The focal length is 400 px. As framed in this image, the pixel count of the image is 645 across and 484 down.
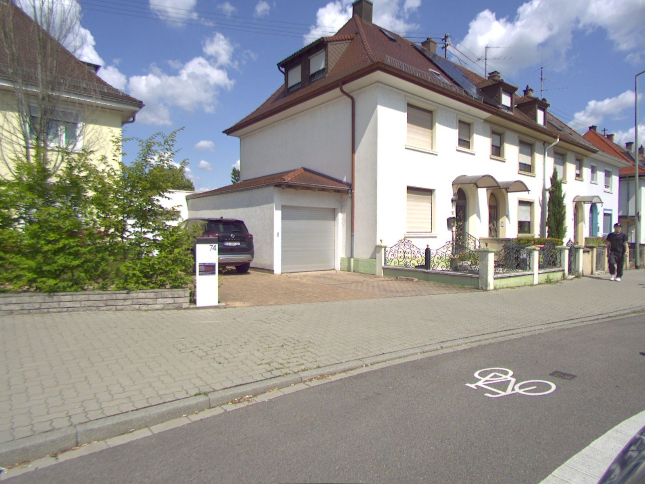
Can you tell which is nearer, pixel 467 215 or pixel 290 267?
pixel 290 267

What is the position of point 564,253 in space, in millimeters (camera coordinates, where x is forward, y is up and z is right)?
(12510, -364, 7616)

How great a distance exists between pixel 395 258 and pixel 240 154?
34.7ft

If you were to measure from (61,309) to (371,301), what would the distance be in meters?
5.33

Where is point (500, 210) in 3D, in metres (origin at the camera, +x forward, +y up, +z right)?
(18.16, 1.37, 8.12)

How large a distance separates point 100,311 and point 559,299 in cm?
910

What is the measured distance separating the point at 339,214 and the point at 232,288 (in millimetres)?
5809

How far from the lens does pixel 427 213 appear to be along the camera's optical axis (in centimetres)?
1474

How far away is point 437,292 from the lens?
365 inches

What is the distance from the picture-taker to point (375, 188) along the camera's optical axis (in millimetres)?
12901

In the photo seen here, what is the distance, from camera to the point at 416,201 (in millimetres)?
14358

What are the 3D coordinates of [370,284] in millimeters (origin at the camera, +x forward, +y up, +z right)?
(10435, -1058, 1240)

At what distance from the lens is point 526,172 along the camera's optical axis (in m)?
19.2

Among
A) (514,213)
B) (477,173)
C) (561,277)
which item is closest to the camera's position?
(561,277)

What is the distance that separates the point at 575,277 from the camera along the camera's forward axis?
41.8ft

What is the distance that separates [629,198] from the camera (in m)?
33.3

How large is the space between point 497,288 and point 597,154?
2055 cm

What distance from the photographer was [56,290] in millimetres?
6363

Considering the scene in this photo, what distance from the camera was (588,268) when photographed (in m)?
13.7

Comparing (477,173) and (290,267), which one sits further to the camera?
(477,173)

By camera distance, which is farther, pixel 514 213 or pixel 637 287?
pixel 514 213

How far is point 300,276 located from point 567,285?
7.41 meters

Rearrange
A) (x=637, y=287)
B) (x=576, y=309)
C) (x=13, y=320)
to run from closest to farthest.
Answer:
(x=13, y=320), (x=576, y=309), (x=637, y=287)
